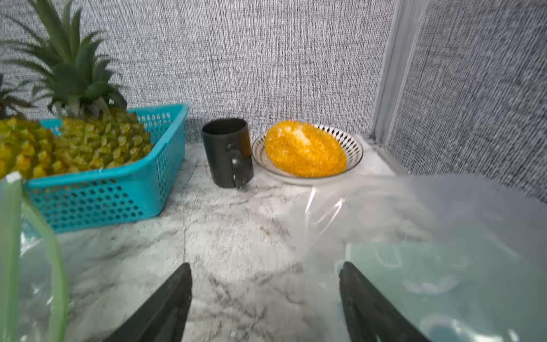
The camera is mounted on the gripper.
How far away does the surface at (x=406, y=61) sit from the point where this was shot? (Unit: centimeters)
41.6 centimeters
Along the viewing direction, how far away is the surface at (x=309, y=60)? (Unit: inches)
17.9 inches
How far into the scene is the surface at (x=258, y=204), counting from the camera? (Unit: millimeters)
310 millimeters
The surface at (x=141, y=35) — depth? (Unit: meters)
0.435 meters
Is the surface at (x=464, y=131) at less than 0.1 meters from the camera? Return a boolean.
false
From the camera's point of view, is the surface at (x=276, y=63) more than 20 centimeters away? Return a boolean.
true
